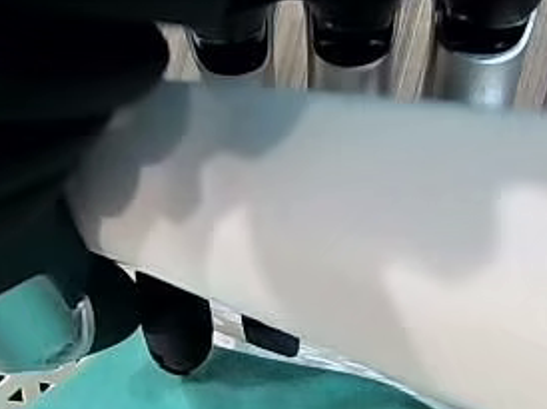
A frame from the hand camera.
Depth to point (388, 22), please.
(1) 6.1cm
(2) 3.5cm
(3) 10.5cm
(3)
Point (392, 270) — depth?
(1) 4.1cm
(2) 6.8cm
(2)
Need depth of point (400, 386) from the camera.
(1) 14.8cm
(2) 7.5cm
(2)
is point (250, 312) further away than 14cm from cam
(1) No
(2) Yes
(1)
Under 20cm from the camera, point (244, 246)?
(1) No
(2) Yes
(2)
